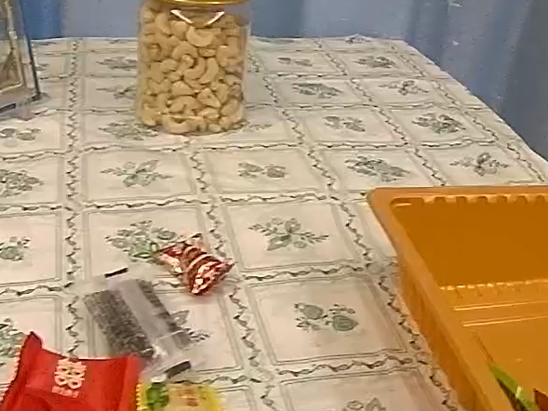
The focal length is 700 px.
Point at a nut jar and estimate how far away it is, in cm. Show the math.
Location: (193, 47)
Endpoints: (137, 44), (247, 51)
Apparent size = √((247 − 137)² + (51 − 44)²) = 110 px
True size ≈ 9.5 cm
Distance = focal length × true size / apparent size = 700 × 9.5 / 110 = 60.5 cm
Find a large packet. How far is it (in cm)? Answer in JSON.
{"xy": [70, 387], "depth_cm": 32.3}
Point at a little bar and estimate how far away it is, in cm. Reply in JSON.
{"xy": [186, 407], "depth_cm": 33.8}
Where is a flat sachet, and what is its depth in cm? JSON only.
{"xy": [135, 322], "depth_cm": 37.2}
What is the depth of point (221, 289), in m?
0.438
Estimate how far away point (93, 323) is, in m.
0.396
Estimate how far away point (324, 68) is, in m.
0.769
